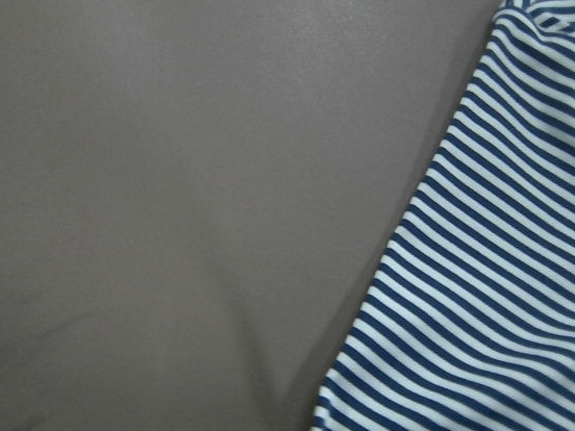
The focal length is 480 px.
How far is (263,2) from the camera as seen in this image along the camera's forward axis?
7.58 inches

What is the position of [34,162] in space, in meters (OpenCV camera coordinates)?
(-0.087, -0.018, 0.165)

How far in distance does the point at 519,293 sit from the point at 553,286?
0.046 ft

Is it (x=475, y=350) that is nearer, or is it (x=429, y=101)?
(x=475, y=350)

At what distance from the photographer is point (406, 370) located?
0.17 metres

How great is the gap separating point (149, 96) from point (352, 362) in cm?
11.9

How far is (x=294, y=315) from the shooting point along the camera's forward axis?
0.17m

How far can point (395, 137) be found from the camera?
18.9cm

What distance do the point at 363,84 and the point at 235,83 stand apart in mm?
50

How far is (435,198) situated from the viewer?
0.18 metres

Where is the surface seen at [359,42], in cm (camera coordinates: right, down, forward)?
(2.9, -7.0, 19.6)

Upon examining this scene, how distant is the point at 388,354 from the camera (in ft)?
0.55

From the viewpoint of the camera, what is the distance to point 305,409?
0.16 meters

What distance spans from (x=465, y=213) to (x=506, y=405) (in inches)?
2.69

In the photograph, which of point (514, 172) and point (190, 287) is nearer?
point (190, 287)

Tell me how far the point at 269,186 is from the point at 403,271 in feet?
0.19

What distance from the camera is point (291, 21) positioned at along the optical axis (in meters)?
0.19

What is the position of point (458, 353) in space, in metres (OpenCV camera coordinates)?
(0.060, 0.048, 0.171)

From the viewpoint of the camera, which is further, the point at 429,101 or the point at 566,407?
the point at 429,101

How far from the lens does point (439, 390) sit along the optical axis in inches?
6.55

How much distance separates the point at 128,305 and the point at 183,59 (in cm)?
9.3
